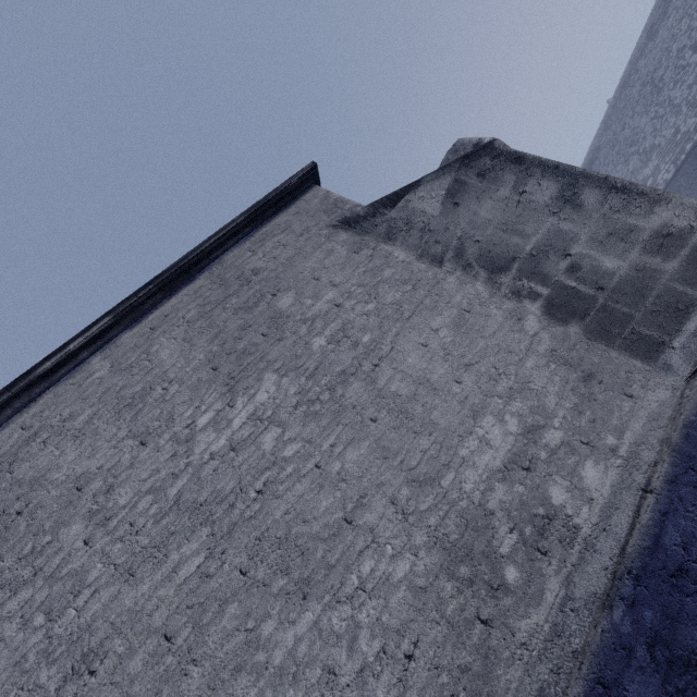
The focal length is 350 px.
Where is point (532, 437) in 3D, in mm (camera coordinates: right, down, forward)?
(1600, 774, 3039)

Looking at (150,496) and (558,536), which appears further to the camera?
(150,496)

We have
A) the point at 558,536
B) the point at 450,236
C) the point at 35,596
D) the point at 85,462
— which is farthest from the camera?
the point at 450,236

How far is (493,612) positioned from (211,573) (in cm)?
214

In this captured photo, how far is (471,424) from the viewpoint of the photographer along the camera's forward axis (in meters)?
3.16

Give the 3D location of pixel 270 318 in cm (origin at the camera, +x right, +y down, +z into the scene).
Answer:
(-92, -35, 412)

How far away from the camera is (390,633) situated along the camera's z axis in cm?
245

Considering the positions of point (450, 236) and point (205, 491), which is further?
point (450, 236)

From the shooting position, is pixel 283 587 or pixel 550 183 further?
pixel 550 183

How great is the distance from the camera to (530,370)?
3369 mm

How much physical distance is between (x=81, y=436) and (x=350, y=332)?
9.80 ft

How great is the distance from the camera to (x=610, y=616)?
2225 mm

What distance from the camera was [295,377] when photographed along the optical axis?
365 centimetres

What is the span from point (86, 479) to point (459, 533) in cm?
342

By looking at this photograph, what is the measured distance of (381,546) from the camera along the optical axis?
2.74m

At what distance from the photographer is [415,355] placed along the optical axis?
3.61 m

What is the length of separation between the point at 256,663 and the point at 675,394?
3940 millimetres

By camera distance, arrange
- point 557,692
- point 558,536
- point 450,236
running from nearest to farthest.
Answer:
point 557,692, point 558,536, point 450,236

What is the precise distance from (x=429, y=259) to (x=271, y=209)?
2.47m

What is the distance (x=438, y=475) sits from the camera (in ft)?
9.73

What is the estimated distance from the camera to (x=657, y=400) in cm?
305

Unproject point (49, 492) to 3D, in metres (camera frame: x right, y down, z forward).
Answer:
(-2.83, 1.37, 3.30)

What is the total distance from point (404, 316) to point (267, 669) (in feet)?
10.5
